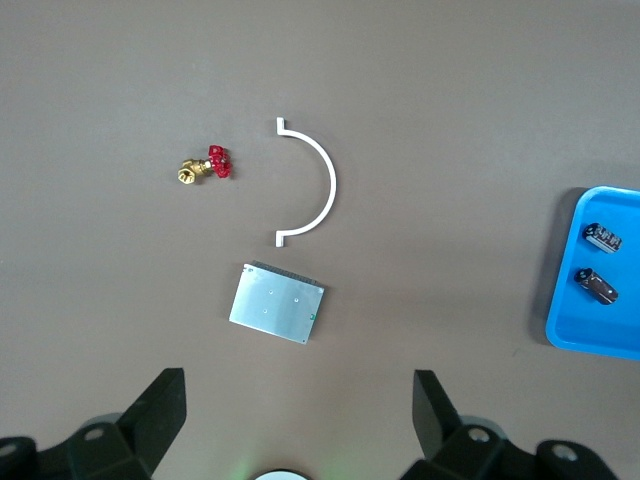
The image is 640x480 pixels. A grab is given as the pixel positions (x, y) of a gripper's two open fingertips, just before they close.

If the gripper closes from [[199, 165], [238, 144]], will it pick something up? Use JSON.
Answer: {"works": true}

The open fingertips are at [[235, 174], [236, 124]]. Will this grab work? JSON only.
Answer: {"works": false, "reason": "slips"}

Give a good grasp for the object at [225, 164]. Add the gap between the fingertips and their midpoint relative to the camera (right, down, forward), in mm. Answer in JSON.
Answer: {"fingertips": [[209, 167], [234, 157]], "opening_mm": 42, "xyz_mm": [-157, -127, 601]}

